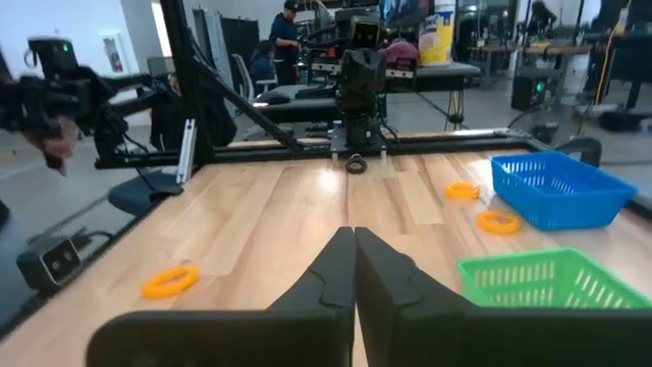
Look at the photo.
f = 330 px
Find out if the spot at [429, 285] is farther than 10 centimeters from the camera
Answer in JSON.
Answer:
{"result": false}
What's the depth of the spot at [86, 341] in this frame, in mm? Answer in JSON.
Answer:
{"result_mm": 309}
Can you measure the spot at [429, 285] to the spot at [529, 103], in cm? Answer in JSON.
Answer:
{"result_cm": 571.5}
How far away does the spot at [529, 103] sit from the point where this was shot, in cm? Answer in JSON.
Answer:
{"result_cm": 478.4}
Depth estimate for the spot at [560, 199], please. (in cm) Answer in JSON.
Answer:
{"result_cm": 39.2}
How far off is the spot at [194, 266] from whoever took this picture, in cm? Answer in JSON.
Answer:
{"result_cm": 40.6}
